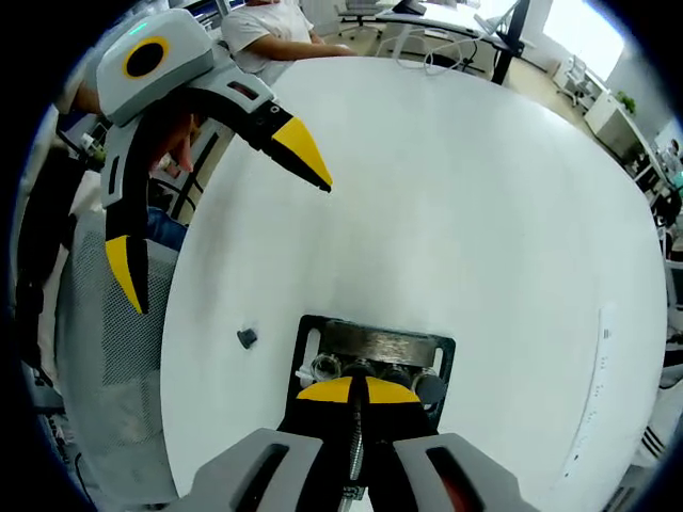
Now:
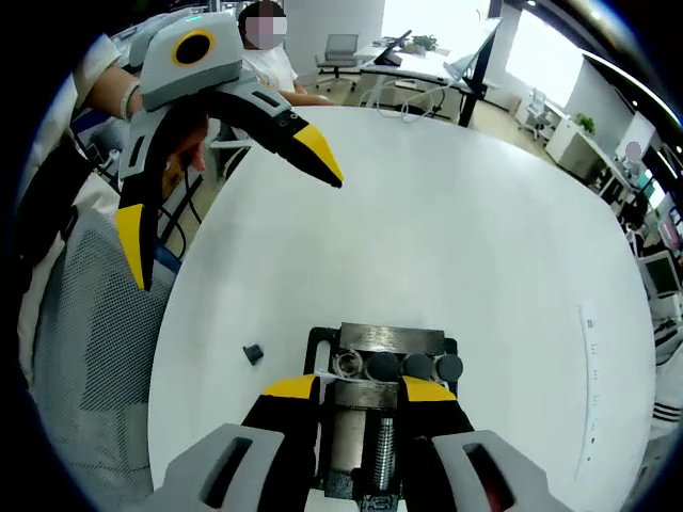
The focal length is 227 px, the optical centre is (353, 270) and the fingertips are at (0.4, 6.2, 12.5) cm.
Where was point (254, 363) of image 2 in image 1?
[247, 347]
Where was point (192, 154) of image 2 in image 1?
[180, 150]
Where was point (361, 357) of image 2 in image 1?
[340, 364]
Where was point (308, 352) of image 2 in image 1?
[298, 340]
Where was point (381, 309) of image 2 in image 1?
[380, 303]
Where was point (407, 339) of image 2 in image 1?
[393, 347]
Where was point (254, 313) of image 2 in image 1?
[250, 296]
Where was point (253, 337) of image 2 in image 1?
[249, 321]
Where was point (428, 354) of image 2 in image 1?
[414, 366]
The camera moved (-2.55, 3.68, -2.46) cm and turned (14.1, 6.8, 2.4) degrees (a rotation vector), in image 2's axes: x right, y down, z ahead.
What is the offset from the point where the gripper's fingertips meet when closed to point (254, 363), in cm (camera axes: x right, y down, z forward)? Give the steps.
Match in image 1: (247, 347)
Lens distortion: significant, but it mostly cancels in the depth
Without the rotation = (247, 347) rotated by (-14.1, -6.8, -2.4) degrees = (200, 432)
Parallax in y = 432 − 363 = 69 px
Pixels from centre = 432 − 270 = 162 px
Depth = (focal length × move down − pixels from centre × move ahead) ÷ parallax = (227 × 3.68 − 162 × (-2.46)) ÷ 69 = (835.36 − (-398.52)) ÷ 69 = 1233.88 ÷ 69 = 17.9 cm
Right of the camera ≈ -8.9 cm
Down from the camera ≈ 8.3 cm
Offset = (right, down, depth) − fingertips = (-8.9, 8.3, 17.9) − (0.4, 6.2, 12.5) = (-9.3, 2.1, 5.4) cm
Would the fingertips close on that exact spot? no
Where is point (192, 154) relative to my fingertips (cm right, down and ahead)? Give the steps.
Match in image 1: (180, 150)
Lens distortion: too large to triangulate
Depth by eye ≈ 13.9 cm
Right of the camera ≈ -13.8 cm
Down from the camera ≈ -10.1 cm
Offset = (right, down, depth) − fingertips = (-13.8, -10.1, 13.9) − (0.4, 6.2, 12.5) = (-14.2, -16.3, 1.4) cm
Would the fingertips close on that exact spot? no
